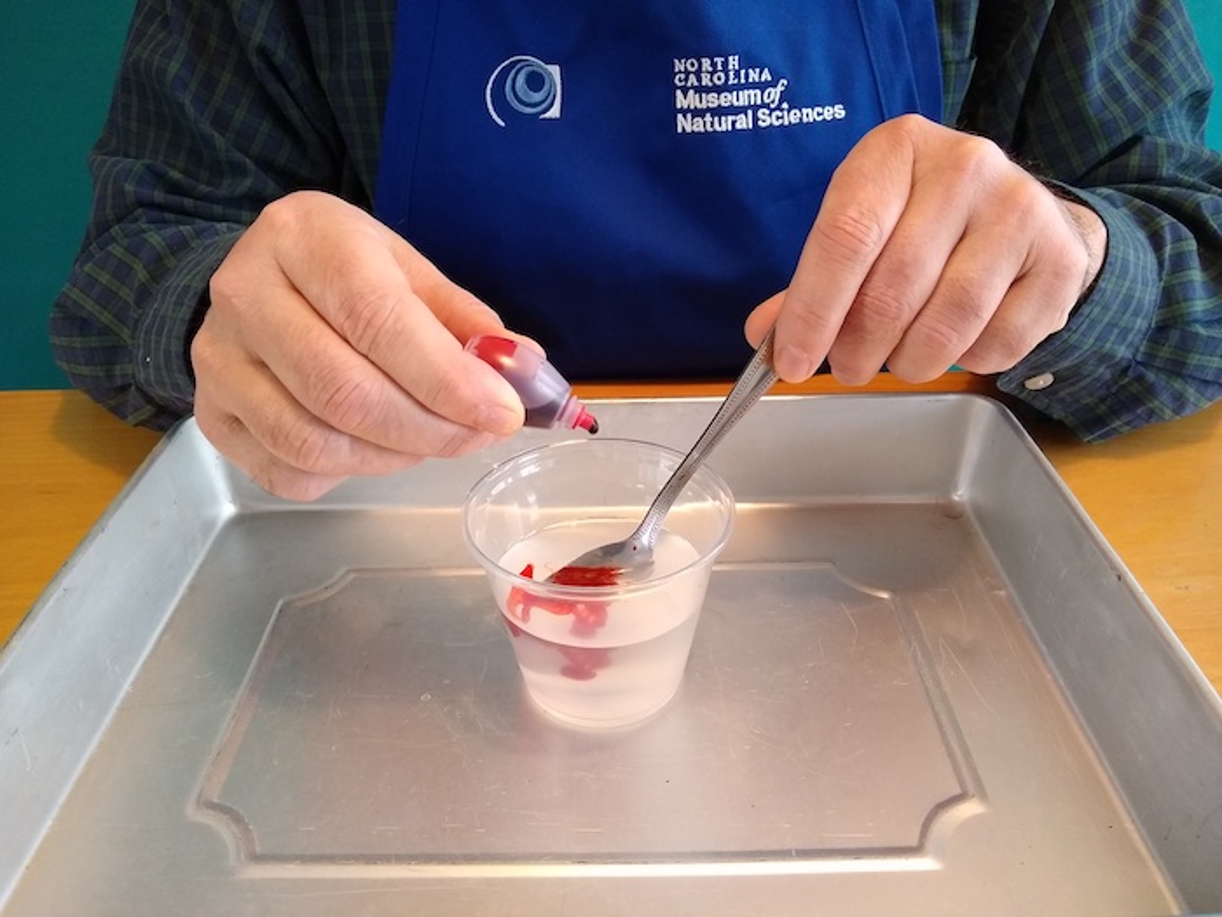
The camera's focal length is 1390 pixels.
Range to the dropper bottle located at x=535, y=385? I need it in centimeters.
=> 44.0 centimeters
Could you estimate how far the clear plastic cup located at x=596, y=620 is from the camera? I need it in centimeters.
=> 45.7 centimeters
Give me the depth of the metal spoon located at x=650, y=526. I need it in centimeters.
=> 50.6 centimeters
